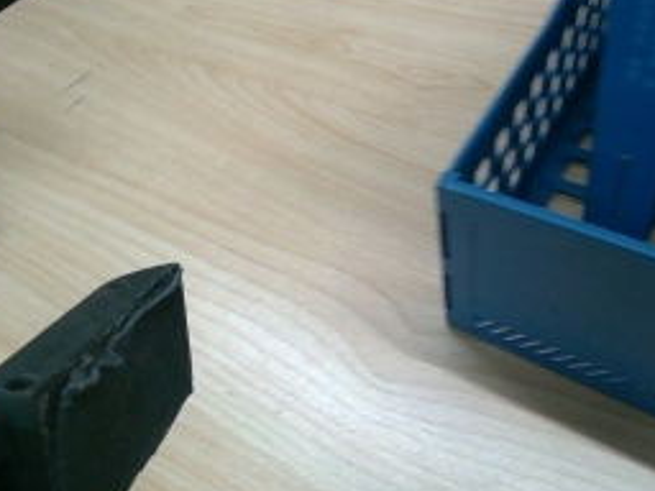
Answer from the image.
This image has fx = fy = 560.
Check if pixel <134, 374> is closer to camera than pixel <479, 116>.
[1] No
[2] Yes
2

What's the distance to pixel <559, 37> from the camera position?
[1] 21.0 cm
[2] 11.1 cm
1

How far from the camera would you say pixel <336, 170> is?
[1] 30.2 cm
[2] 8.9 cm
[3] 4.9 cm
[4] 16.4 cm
1

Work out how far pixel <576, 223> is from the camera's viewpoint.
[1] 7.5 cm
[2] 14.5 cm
2

